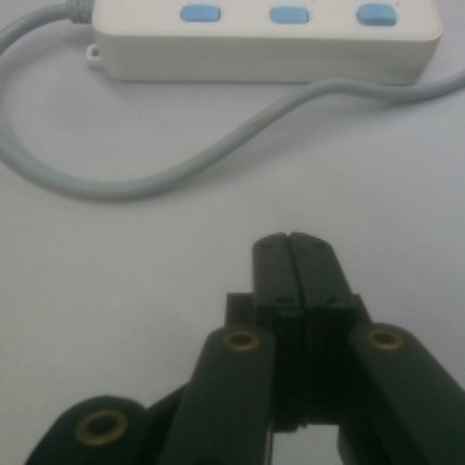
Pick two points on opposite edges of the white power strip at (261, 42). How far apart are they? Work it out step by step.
Physical span: about 16.0 cm
Endpoints: (97, 42), (437, 42)
Span in the image = 437 - 97 = 340 px
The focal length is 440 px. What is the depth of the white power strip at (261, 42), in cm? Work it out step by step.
Depth = focal length * physical span / span in the image = 440 * 16.0 / 340 = 20.7 cm
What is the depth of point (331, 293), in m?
0.082
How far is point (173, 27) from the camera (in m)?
0.200
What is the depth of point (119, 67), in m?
0.211
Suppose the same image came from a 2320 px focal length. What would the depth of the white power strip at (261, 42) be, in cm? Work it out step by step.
Depth = focal length * physical span / span in the image = 2320 * 16.0 / 340 = 109.2 cm
